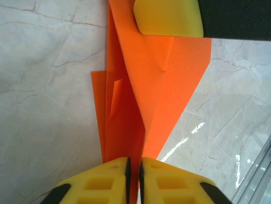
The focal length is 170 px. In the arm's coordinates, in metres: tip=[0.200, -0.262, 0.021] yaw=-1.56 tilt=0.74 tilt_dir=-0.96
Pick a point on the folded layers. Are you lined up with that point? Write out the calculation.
Folded layers: at (156, 85)
Spot straight below the gripper: (127, 161)
Offset right in the image ≈ 0.020 m
Offset up in the image ≈ 0.045 m
Image right, in the arm's axes = (cos(yaw), sin(yaw)) = (cos(-1.56), sin(-1.56)) = (0.011, -1.000)
Image up, in the arm's axes = (-sin(yaw), cos(yaw)) = (1.000, 0.011)
Move = offset right × image right + offset up × image up = 0.020 × (0.011, -1.000) + 0.045 × (1.000, 0.011) = (0.045, -0.020) m
Target = tip + move = (0.200, -0.262) + (0.045, -0.020) = (0.245, -0.282) m
Distance to move = √(0.045² + (-0.020)²) = 0.049 m
Lined up (within 0.02 m)? 0.049 ≥ 0.02, so no
